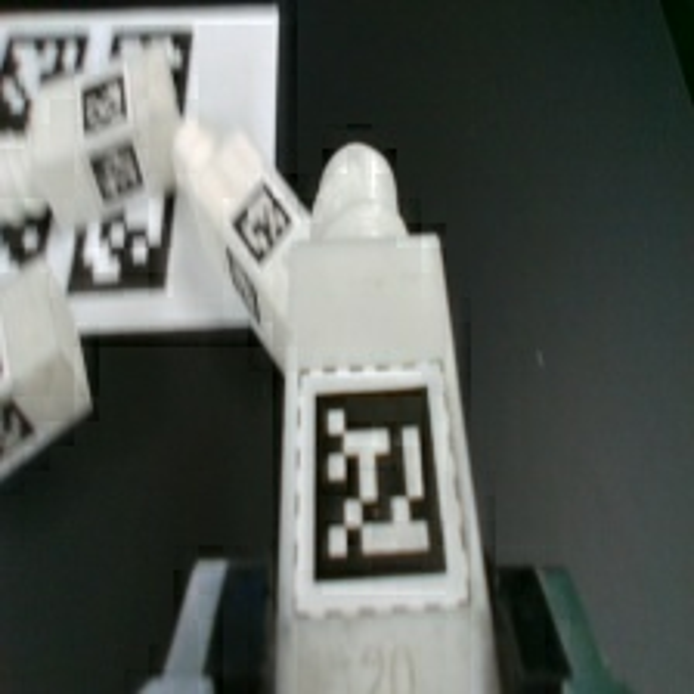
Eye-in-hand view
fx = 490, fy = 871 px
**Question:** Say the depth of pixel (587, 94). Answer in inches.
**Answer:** About 11.0 inches.

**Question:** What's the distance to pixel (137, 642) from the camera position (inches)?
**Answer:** That's 7.4 inches.

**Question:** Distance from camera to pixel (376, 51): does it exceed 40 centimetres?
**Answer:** no

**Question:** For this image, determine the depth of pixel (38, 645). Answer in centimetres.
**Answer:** 18.8 centimetres from the camera.

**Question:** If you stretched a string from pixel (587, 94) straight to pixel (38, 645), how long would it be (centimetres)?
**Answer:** Around 30.6 centimetres.

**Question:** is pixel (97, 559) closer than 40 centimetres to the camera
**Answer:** yes

